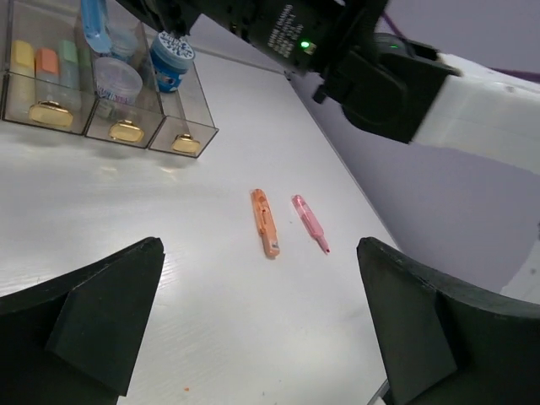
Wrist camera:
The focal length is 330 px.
Input: Say whether the pink marker at column 308, row 218 is left of the gripper. Yes or no?
Output: No
Input: In the approach direction, what's the distance between the fingertips and the orange marker at column 261, row 208 in inches?
Output: 9.5
